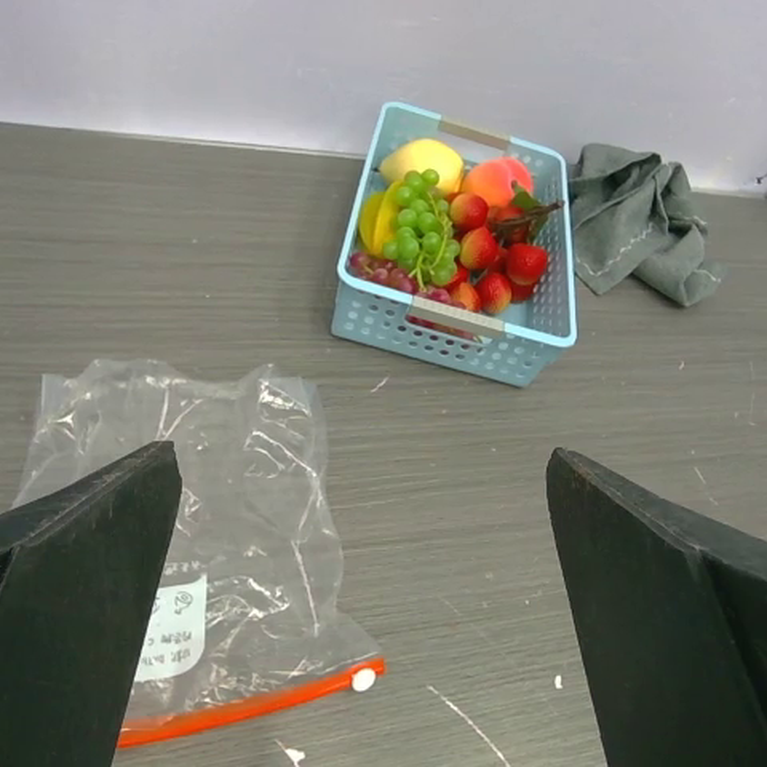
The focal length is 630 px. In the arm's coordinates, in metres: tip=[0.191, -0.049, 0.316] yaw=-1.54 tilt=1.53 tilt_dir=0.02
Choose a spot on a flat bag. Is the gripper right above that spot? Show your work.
Flat bag: at (211, 480)
Going straight down, the gripper lands at: (256, 695)
Offset right in the picture ≈ -0.047 m
Offset up in the picture ≈ 0.144 m
Picture right, in the arm's axes = (cos(yaw), sin(yaw)) = (cos(-1.54), sin(-1.54)) = (0.031, -1.000)
Picture up, in the arm's axes = (-sin(yaw), cos(yaw)) = (1.000, 0.031)
Move = offset right · picture right + offset up · picture up = -0.047 · (0.031, -1.000) + 0.144 · (1.000, 0.031) = (0.143, 0.051) m
New position = tip + move = (0.191, -0.049) + (0.143, 0.051) = (0.334, 0.002) m
Length of the move = √(0.143² + 0.051²) = 0.152 m
Lined up (within 0.02 m)? 0.152 ≥ 0.02, so no
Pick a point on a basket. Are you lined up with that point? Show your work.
Basket: at (451, 339)
Going straight down, the gripper lands at: (256, 695)
Offset right in the picture ≈ 0.134 m
Offset up in the picture ≈ 0.282 m
Picture right, in the arm's axes = (cos(yaw), sin(yaw)) = (cos(-1.54), sin(-1.54)) = (0.031, -1.000)
Picture up, in the arm's axes = (-sin(yaw), cos(yaw)) = (1.000, 0.031)
Move = offset right · picture right + offset up · picture up = 0.134 · (0.031, -1.000) + 0.282 · (1.000, 0.031) = (0.286, -0.125) m
New position = tip + move = (0.191, -0.049) + (0.286, -0.125) = (0.477, -0.174) m
Length of the move = √(0.286² + (-0.125)²) = 0.312 m
Lined up (within 0.02 m)? 0.312 ≥ 0.02, so no
